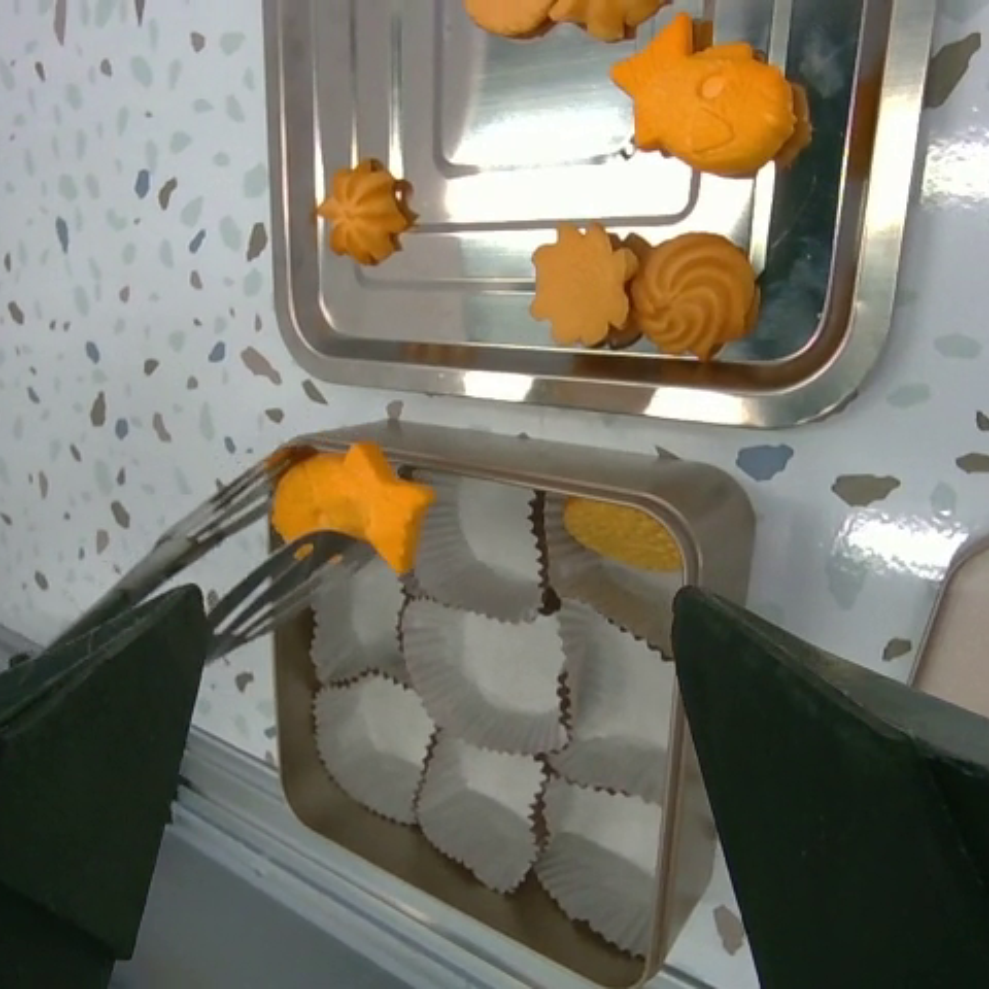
> If the camera pans right, will the swirl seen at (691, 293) drift toward the middle of the frame?
yes
> Which side of the photo is the fish-shaped orange cookie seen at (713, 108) not on, right or left?
left
> If the swirl were nudged away from the picture's centre line, which way would it travel, left or right?
right
> If the next step is backing off from the fish-shaped orange cookie, which way, right or left in the camera image, should the gripper head?
left
